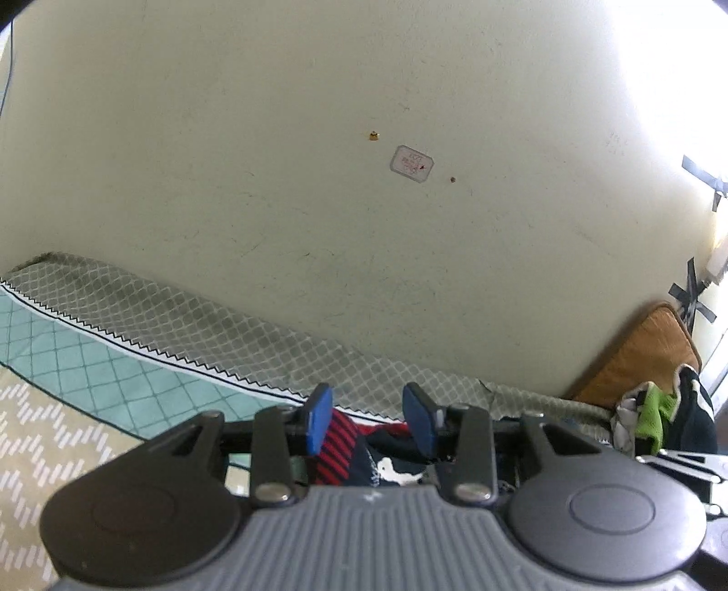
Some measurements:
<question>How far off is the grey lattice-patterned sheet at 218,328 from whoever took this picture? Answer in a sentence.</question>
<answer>It's roughly 304 millimetres from the lens.</answer>
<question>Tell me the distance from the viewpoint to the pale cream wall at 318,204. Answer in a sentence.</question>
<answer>That's 276 millimetres.</answer>
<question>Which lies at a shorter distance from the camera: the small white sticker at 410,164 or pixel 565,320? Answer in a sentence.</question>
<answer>The small white sticker at 410,164 is the nearer one.</answer>
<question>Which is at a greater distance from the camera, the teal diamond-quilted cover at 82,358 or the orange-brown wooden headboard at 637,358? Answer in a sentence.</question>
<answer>The orange-brown wooden headboard is further away.</answer>
